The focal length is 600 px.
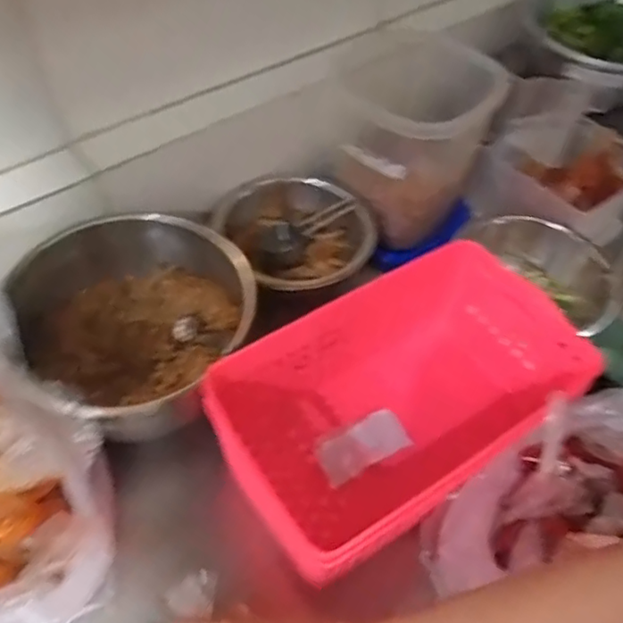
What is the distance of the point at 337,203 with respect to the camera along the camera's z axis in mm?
704

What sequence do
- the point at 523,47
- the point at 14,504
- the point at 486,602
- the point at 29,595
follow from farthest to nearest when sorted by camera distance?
1. the point at 523,47
2. the point at 14,504
3. the point at 29,595
4. the point at 486,602

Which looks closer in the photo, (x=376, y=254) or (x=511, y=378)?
(x=511, y=378)

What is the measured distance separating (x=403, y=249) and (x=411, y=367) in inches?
7.75

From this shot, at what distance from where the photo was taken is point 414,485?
522mm

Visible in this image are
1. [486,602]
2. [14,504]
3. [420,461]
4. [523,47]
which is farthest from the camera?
[523,47]

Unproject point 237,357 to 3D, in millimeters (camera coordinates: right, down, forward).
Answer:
(-58, 36, 479)

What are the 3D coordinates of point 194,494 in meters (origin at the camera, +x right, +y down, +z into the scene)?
(-0.117, 0.182, 0.604)

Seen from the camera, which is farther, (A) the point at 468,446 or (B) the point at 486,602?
(A) the point at 468,446

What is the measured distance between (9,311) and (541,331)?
1.427 feet

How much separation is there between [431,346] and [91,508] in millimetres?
323

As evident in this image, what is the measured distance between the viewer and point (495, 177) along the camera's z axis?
2.434 feet

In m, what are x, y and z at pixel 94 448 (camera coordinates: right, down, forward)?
(-0.163, 0.103, 0.453)

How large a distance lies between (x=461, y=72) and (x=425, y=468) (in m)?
0.457

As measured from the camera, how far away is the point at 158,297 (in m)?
0.629

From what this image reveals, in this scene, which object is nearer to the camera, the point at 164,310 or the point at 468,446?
the point at 468,446

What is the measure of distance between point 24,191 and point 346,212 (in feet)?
1.092

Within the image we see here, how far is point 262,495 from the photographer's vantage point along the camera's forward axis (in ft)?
1.335

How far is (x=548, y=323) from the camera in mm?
518

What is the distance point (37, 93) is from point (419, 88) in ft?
1.436

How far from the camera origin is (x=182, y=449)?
61.2 cm

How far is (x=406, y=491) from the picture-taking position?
1.703 feet

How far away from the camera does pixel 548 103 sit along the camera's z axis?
2.351 ft
